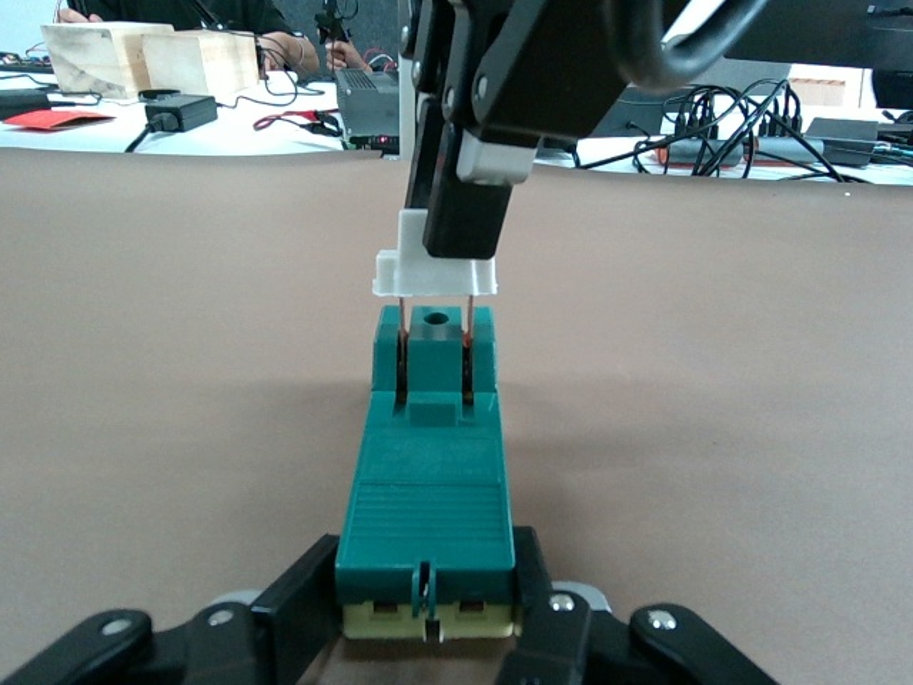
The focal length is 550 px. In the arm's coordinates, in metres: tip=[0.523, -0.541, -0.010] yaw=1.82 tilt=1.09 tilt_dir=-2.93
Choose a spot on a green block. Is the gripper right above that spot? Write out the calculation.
Green block: at (430, 487)
Spot straight below the gripper: (426, 557)
Offset right in the picture ≈ 0.000 m
Offset up in the picture ≈ -0.003 m
Picture right, in the arm's axes = (cos(yaw), sin(yaw)) = (cos(1.82), sin(1.82)) = (-0.247, 0.969)
Picture up, in the arm's axes = (-sin(yaw), cos(yaw)) = (-0.969, -0.247)
Move = offset right × picture right + offset up × picture up = 0.000 × (-0.247, 0.969) + (-0.003) × (-0.969, -0.247) = (0.003, 0.001) m
Target = tip + move = (0.523, -0.541) + (0.003, 0.001) = (0.526, -0.540) m
Distance to move = √(0.003² + 0.001²) = 0.003 m
Lined up (within 0.02 m)? 0.003 < 0.02, so yes
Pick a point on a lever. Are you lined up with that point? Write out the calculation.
Lever: at (435, 273)
Spot straight below the gripper: (426, 557)
Offset right in the picture ≈ 0.000 m
Offset up in the picture ≈ 0.048 m
Picture right, in the arm's axes = (cos(yaw), sin(yaw)) = (cos(1.82), sin(1.82)) = (-0.247, 0.969)
Picture up, in the arm's axes = (-sin(yaw), cos(yaw)) = (-0.969, -0.247)
Move = offset right × picture right + offset up × picture up = 0.000 × (-0.247, 0.969) + 0.048 × (-0.969, -0.247) = (-0.047, -0.012) m
Target = tip + move = (0.523, -0.541) + (-0.047, -0.012) = (0.476, -0.553) m
Distance to move = √((-0.047)² + (-0.012)²) = 0.049 m
Lined up (within 0.02 m)? 0.049 ≥ 0.02, so no
